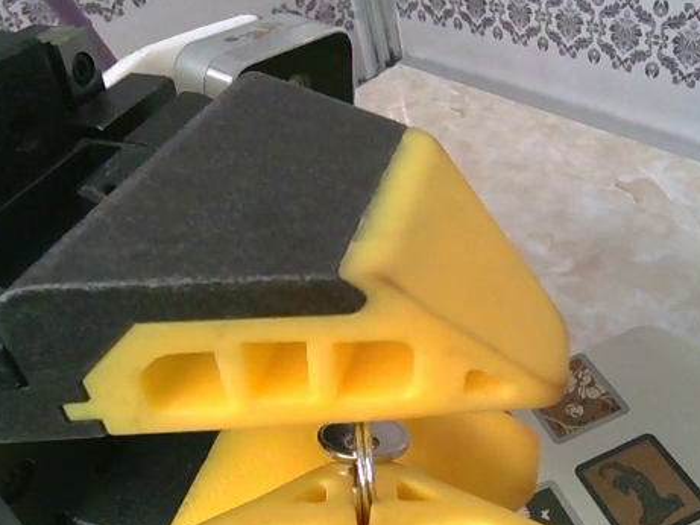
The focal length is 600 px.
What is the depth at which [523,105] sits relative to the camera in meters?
0.618

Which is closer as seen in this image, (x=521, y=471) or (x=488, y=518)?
(x=488, y=518)

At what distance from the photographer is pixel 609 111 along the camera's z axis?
1.935 ft

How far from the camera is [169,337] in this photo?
66mm

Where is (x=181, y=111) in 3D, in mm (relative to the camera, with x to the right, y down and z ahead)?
(-30, -27, 107)

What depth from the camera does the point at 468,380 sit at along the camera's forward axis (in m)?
0.077

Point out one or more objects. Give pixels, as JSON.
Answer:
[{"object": "thin key ring", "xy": [362, 474]}]

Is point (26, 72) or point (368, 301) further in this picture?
point (26, 72)

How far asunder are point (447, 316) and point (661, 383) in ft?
0.819

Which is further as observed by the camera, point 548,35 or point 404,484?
point 548,35

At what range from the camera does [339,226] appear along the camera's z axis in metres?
0.069

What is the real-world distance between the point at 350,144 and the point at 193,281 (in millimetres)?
33

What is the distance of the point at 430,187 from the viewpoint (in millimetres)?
78

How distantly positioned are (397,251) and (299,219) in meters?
0.012

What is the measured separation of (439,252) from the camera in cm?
7.3

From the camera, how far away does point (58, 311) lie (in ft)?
0.207

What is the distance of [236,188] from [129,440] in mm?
64

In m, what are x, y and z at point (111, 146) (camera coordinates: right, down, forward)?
(-0.039, -0.019, 0.099)
